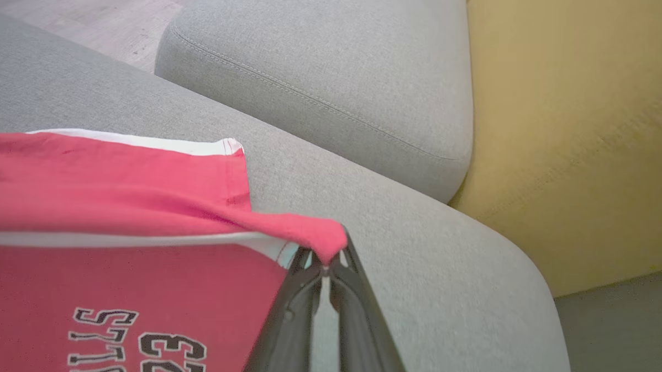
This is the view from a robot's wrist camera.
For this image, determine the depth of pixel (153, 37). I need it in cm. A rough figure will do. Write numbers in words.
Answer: Eighty-nine centimetres.
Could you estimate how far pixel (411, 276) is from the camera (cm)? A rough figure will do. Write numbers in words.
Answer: Twenty-five centimetres.
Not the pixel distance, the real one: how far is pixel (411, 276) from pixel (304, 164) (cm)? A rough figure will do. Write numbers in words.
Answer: Fifteen centimetres.
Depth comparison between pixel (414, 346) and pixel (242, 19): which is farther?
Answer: Pixel (242, 19).
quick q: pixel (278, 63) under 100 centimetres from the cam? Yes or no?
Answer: Yes.
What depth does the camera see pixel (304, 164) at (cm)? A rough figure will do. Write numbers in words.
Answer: Twenty-eight centimetres.
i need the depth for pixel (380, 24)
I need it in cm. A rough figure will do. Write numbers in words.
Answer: Fifty-seven centimetres.
